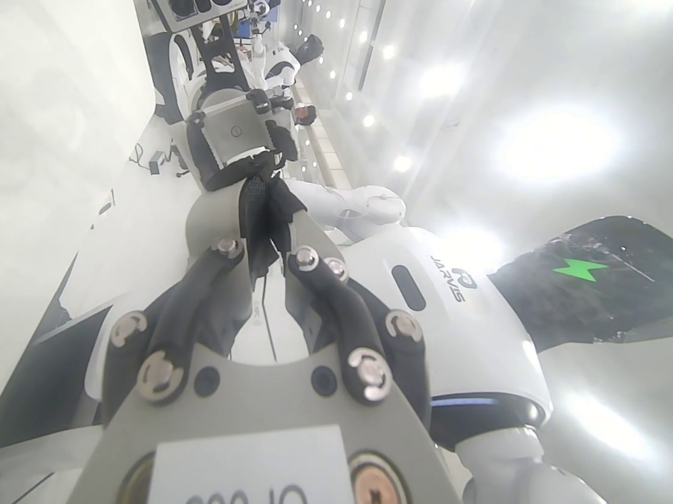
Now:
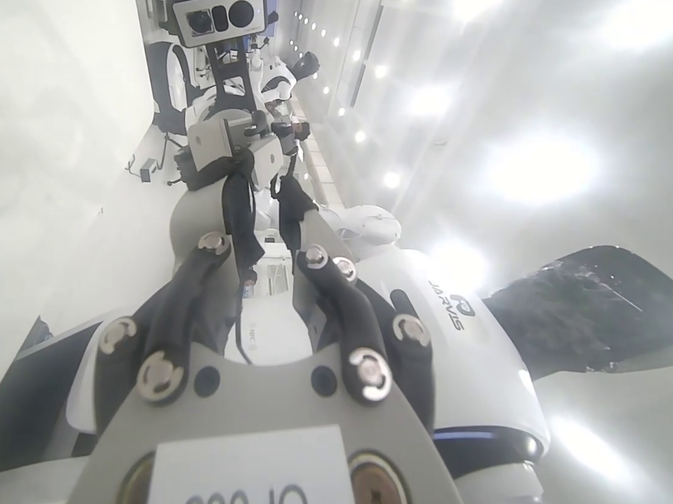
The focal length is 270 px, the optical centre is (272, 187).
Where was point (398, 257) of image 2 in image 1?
[402, 235]
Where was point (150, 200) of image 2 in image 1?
[160, 192]
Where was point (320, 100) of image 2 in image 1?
[327, 85]
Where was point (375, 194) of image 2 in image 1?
[385, 179]
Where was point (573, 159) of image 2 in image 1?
[593, 134]
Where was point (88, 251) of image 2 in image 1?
[102, 242]
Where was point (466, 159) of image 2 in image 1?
[479, 140]
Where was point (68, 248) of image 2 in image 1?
[78, 232]
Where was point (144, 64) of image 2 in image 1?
[143, 54]
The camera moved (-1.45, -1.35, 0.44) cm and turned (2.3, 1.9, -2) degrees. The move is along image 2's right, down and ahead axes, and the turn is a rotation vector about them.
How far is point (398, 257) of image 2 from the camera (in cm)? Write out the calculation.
Match in image 1: (402, 235)
Lens distortion: small
Corrected for the turn = (402, 235) rotated by (-2.3, -1.9, 2) degrees = (390, 250)
Parallax in x = 390 - 398 = -8 px, too small to triangulate
Depth by eye: about 46.8 cm
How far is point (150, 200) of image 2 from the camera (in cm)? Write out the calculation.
Match in image 1: (160, 192)
Lens distortion: small
Corrected for the turn = (160, 192) rotated by (-2.3, -1.9, 2) degrees = (149, 199)
Parallax in x = 149 - 150 = -1 px, too small to triangulate
Depth by eye: about 267.6 cm
